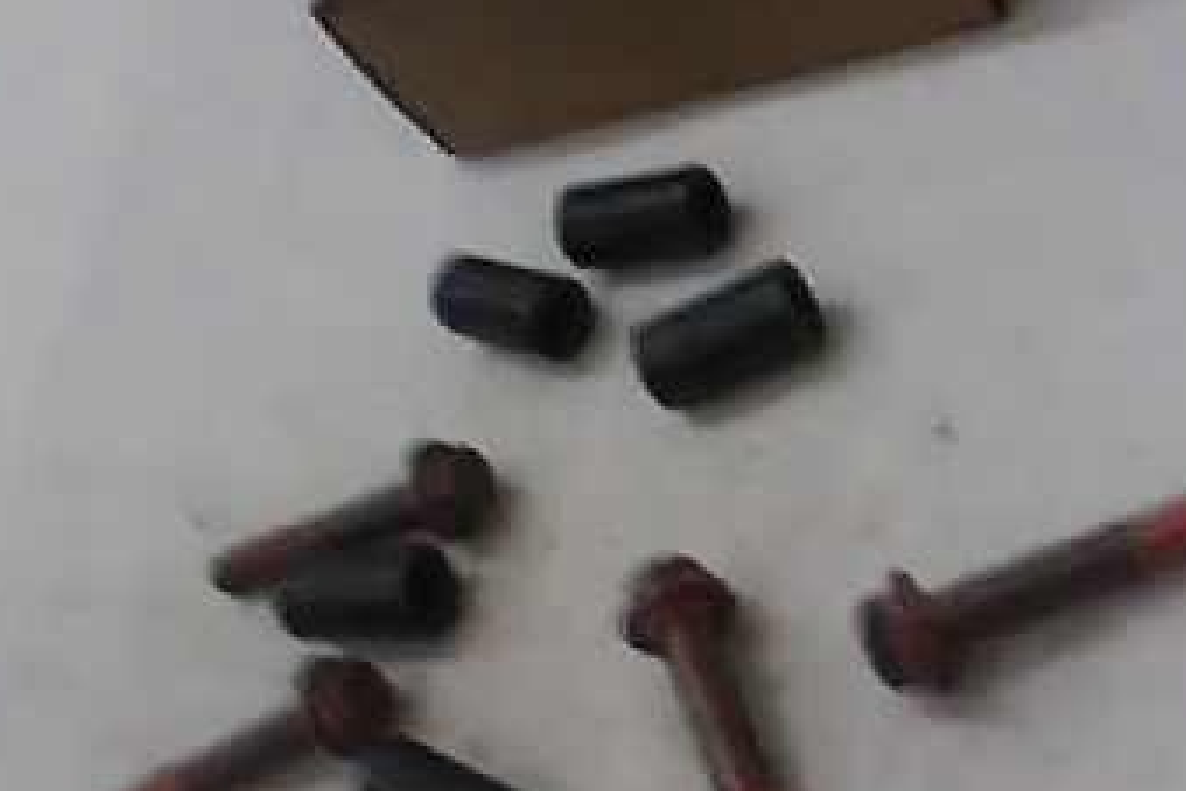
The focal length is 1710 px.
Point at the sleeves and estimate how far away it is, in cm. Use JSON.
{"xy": [722, 330], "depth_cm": 32.7}
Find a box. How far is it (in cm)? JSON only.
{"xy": [669, 12], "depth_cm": 36.4}
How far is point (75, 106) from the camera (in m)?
0.522
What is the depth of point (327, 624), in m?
0.342
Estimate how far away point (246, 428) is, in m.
0.402
